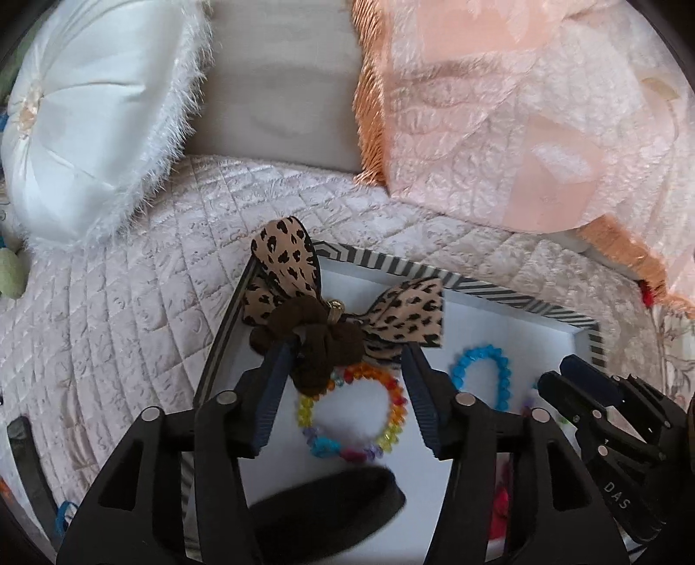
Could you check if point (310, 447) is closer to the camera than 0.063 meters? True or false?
False

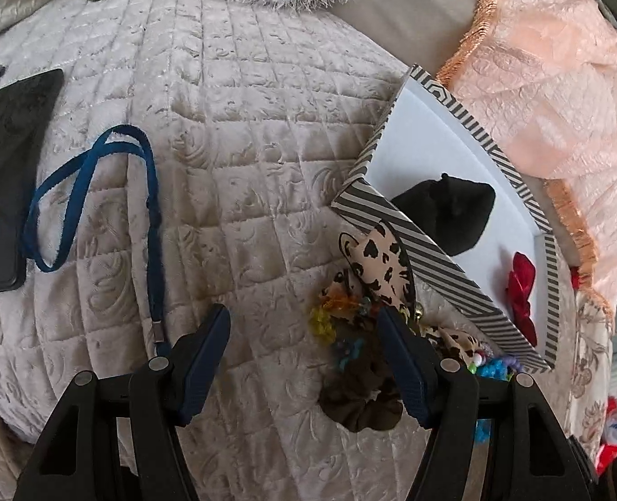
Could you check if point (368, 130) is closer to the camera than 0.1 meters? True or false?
False

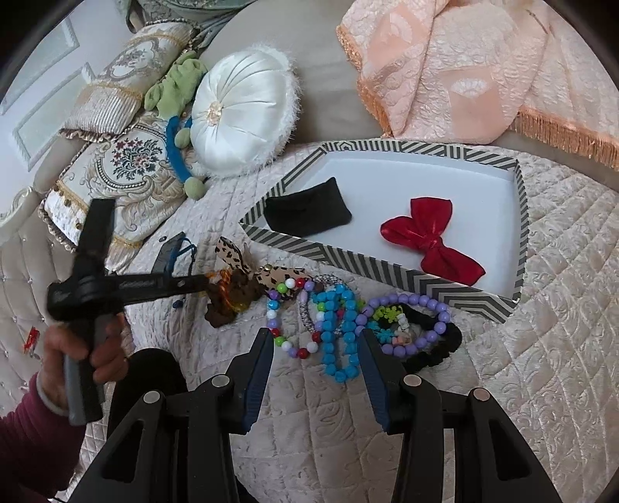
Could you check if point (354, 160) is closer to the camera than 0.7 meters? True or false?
True

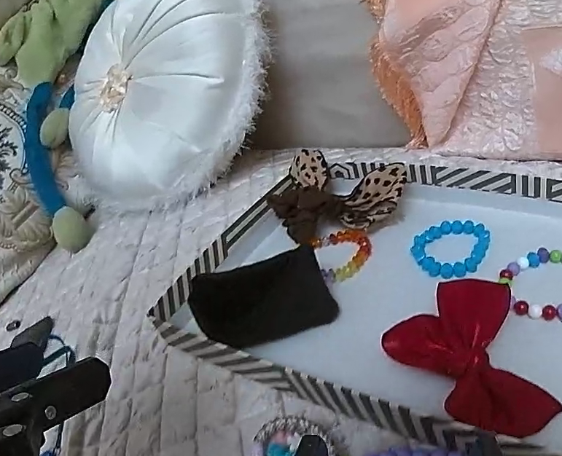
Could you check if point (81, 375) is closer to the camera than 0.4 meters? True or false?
True

